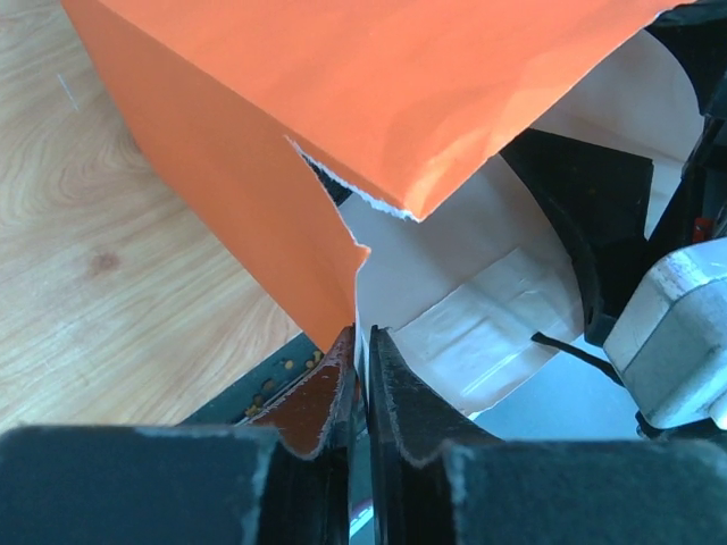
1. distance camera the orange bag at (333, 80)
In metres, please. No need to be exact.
Roughly 0.12 metres.
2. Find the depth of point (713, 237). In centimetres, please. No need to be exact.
Roughly 14 centimetres.
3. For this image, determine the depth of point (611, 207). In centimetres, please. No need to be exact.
Roughly 21 centimetres.
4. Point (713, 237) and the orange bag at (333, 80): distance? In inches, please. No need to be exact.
Roughly 5 inches.
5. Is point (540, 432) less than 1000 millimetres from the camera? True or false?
True.
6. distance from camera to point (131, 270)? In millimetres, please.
Roughly 316 millimetres.
